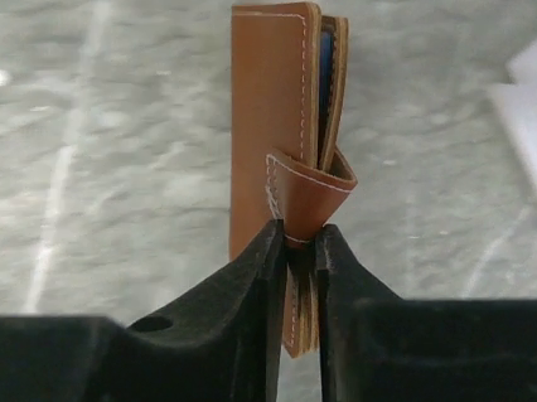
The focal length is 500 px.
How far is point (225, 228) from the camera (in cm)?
21.7
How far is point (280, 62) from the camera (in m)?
0.139
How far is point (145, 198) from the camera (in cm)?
20.0
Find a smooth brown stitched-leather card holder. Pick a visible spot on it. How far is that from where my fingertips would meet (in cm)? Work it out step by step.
Where the fingertips would meet: at (311, 229), depth ≈ 14.9 cm
Smooth brown stitched-leather card holder: at (291, 175), depth ≈ 13.7 cm
Forward = object depth - fingertip depth = 13.7 - 14.9 = -1.2 cm
Right of the fingertips ≈ -0.5 cm
Down from the fingertips ≈ -1.6 cm
Distance = √(forward² + right² + down²) = √((-1.2)² + (-0.5)² + (-1.6)²) = 2.1 cm
